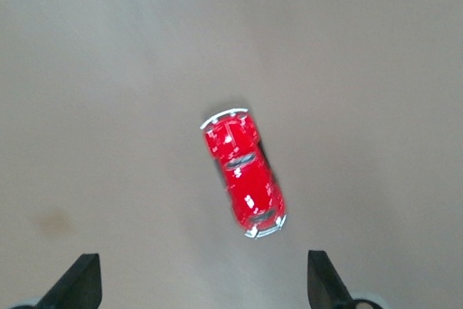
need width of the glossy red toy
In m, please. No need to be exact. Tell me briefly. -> Maybe 0.04 m.
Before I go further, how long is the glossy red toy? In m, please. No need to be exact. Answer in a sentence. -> I'd say 0.12 m.
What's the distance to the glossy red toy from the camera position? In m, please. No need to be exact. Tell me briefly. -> Roughly 0.30 m from the viewpoint.
